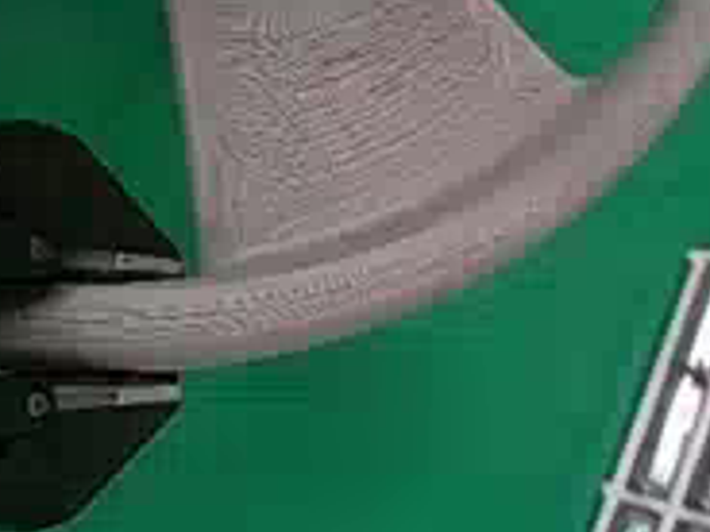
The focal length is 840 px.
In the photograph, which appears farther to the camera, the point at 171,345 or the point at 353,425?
the point at 353,425

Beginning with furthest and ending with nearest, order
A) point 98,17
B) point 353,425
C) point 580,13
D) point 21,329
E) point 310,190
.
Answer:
point 580,13 > point 353,425 > point 98,17 > point 310,190 > point 21,329

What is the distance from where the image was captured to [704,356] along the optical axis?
0.464m

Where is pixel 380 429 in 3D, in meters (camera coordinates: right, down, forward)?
(0.012, 0.078, 0.395)

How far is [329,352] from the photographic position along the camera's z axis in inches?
14.89

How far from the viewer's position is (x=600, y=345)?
1.555ft

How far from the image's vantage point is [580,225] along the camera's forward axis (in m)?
0.458

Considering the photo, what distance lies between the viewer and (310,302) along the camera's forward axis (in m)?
0.134

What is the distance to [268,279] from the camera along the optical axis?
134 millimetres

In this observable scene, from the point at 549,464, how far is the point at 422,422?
0.323 feet

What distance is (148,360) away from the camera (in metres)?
0.133

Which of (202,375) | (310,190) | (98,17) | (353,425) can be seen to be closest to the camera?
(310,190)

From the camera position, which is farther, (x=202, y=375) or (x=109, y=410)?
(x=202, y=375)

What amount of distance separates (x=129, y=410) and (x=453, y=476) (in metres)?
0.305

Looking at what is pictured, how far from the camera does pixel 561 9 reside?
1.436 feet

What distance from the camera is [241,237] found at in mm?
151

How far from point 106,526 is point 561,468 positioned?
0.250m

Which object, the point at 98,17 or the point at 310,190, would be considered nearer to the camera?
the point at 310,190

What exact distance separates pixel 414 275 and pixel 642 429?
39.0 cm

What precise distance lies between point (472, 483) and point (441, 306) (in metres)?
0.098

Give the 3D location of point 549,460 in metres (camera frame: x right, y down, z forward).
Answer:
(0.110, 0.111, 0.458)

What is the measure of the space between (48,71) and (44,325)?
208 mm

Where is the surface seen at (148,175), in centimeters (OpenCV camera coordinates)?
(-7.4, -3.3, 33.0)
